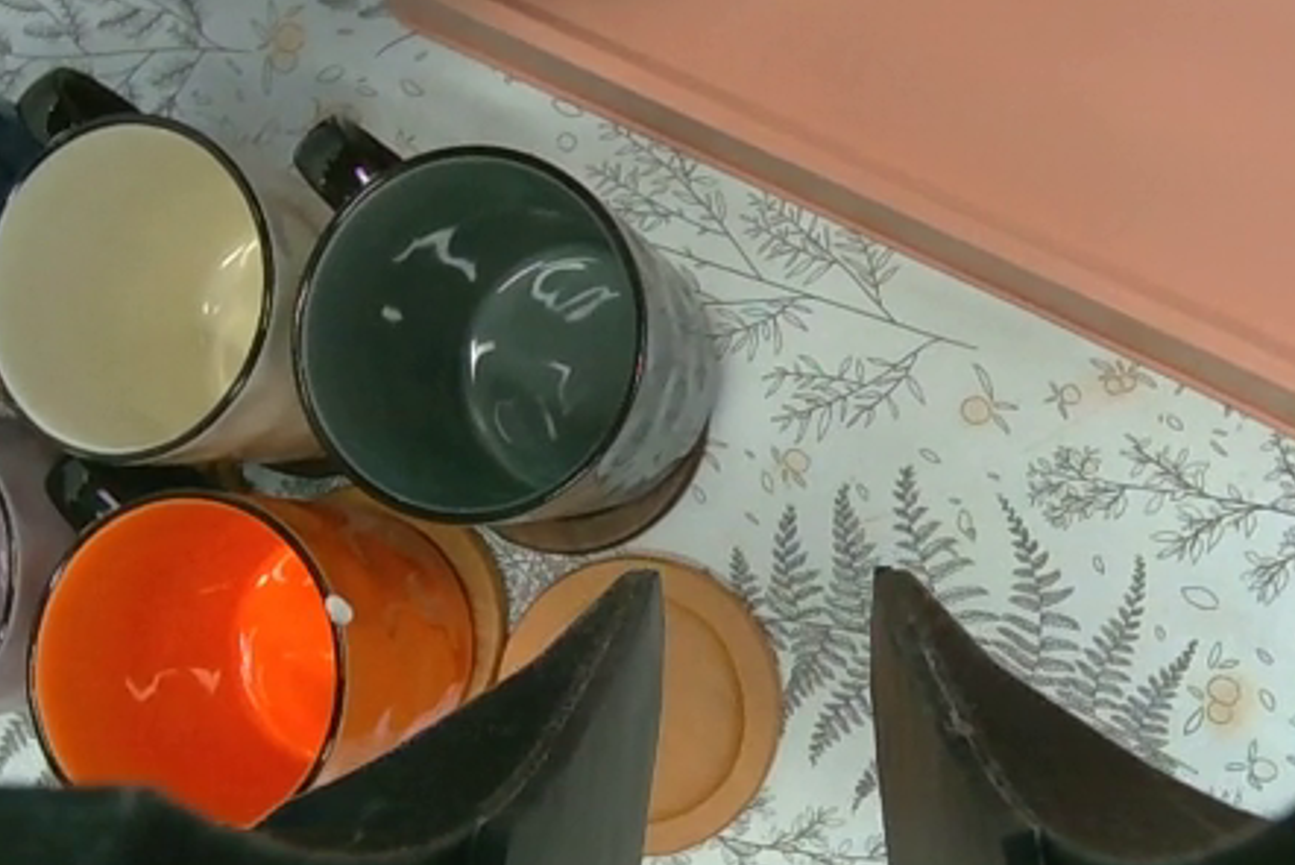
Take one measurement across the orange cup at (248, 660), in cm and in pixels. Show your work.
True span ≈ 11.5 cm
Opposite edges: (34, 647), (473, 675)
Span in the image = sqrt((473 - 34)^2 + (675 - 647)^2) = 440 px
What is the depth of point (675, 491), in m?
0.353
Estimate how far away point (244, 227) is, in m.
0.369
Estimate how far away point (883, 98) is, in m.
0.340
